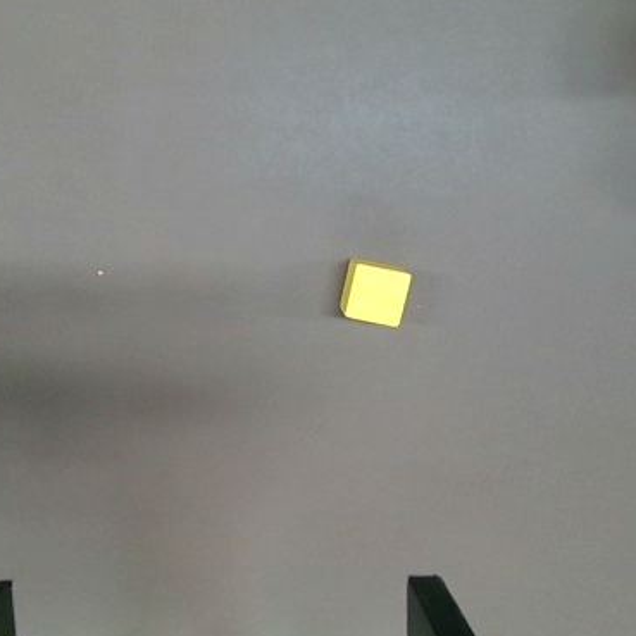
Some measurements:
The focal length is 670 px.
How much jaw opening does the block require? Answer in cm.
5.6 cm
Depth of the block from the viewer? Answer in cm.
58.8 cm
